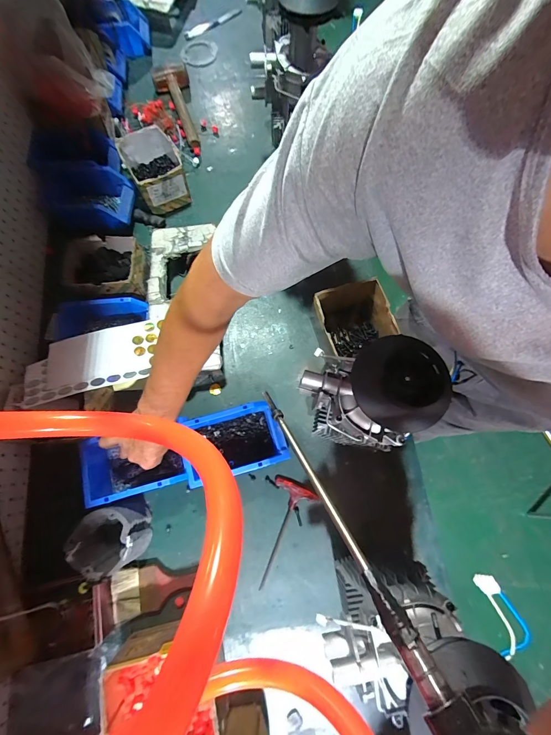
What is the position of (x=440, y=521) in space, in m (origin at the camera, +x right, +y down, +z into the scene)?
(0.664, 0.617, 1.268)

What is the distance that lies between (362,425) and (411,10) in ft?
1.226

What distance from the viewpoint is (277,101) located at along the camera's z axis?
68.8 centimetres

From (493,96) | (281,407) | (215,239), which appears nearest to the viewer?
(493,96)

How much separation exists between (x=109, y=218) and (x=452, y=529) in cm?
157.4

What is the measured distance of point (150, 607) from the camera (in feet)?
1.758

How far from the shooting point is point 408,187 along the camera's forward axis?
181 mm

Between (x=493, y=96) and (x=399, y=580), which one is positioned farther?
(x=399, y=580)

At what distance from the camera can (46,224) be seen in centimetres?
74.3

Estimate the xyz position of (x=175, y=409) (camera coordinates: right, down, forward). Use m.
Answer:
(-0.150, 0.064, 0.475)

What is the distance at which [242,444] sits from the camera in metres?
0.603

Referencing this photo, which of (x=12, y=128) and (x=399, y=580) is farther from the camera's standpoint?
(x=12, y=128)

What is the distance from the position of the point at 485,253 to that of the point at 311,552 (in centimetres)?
56.4

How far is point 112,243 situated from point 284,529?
676 millimetres

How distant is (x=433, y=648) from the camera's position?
0.284 metres

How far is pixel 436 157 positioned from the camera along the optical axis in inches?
6.43

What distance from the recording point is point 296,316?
0.704 metres

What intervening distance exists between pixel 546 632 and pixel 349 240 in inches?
65.31

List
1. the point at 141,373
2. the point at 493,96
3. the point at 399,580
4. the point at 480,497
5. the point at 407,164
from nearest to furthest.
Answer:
the point at 493,96
the point at 407,164
the point at 399,580
the point at 141,373
the point at 480,497

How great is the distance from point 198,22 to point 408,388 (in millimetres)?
1377

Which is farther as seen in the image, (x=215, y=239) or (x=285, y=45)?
(x=285, y=45)

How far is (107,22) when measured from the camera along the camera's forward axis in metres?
0.888

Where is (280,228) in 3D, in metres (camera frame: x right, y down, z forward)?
(0.004, -0.112, 0.255)
